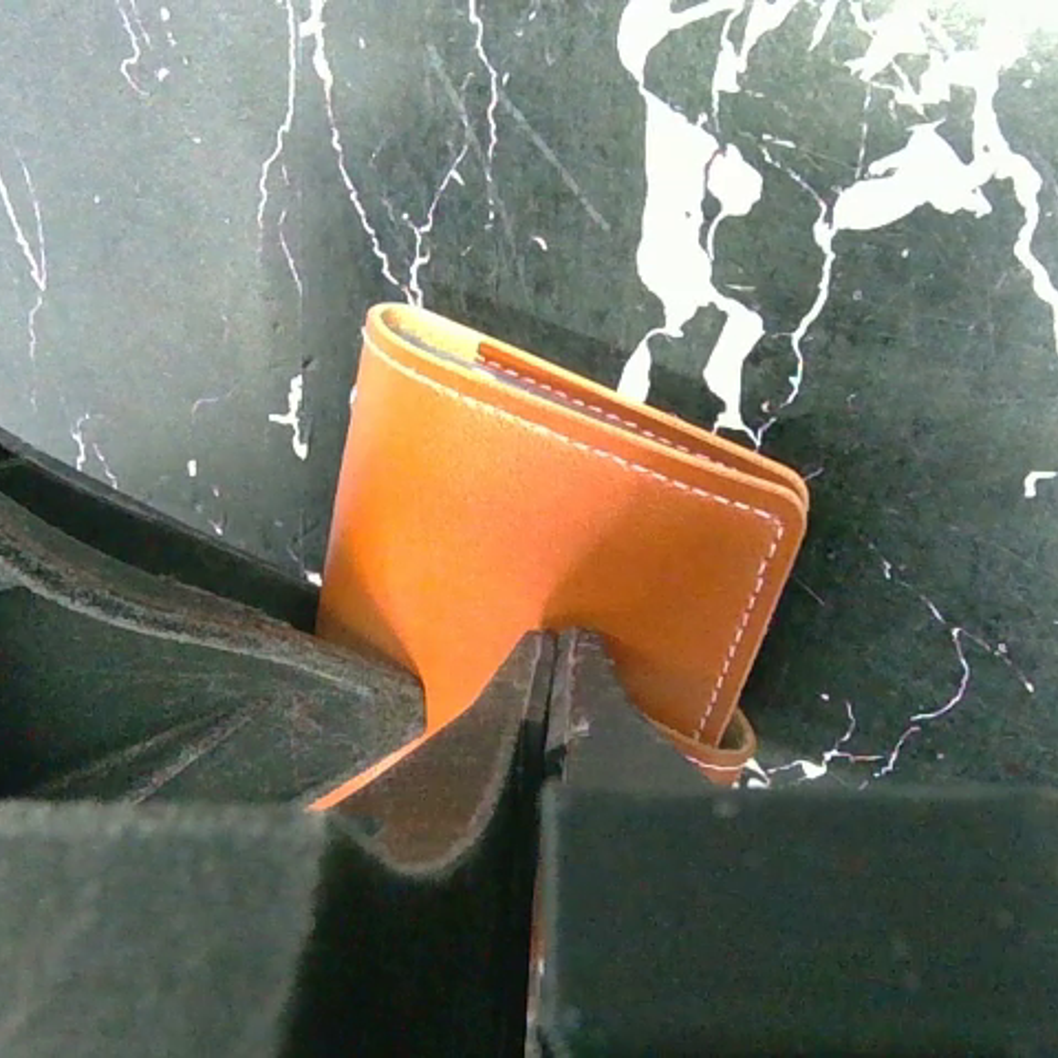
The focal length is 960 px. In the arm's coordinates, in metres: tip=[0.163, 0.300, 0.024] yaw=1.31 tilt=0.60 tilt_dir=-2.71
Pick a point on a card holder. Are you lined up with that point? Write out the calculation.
Card holder: pixel (547, 508)
Where the gripper would land if lowered vertically: (604, 597)
Offset right in the image ≈ -0.002 m
Offset up in the image ≈ 0.023 m
Image right, in the arm's axes = (cos(yaw), sin(yaw)) = (cos(1.31), sin(1.31)) = (0.258, 0.966)
Image up, in the arm's axes = (-sin(yaw), cos(yaw)) = (-0.966, 0.258)
Move = offset right × image right + offset up × image up = -0.002 × (0.258, 0.966) + 0.023 × (-0.966, 0.258) = (-0.023, 0.004) m
Target = tip + move = (0.163, 0.300) + (-0.023, 0.004) = (0.140, 0.304) m
Distance to move = √((-0.023)² + 0.004²) = 0.023 m
Lined up (within 0.02 m)? 0.023 ≥ 0.02, so no
